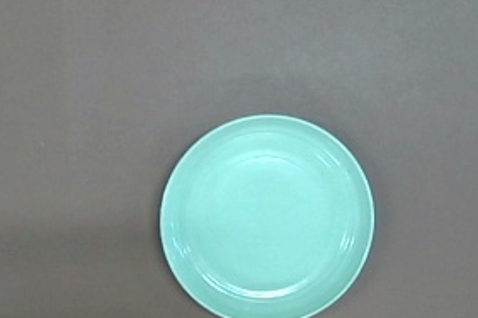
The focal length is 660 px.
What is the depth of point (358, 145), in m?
0.62
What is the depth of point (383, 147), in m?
0.62
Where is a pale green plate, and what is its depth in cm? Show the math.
Position in the image: (267, 213)
Edge pixels: (160, 221), (373, 221)
Apparent span = 373 - 160 = 213 px
Real span ≈ 19.7 cm
Depth = focal length × real span / apparent span = 660 × 19.7 / 213 = 61.0 cm
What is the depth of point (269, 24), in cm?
59.8
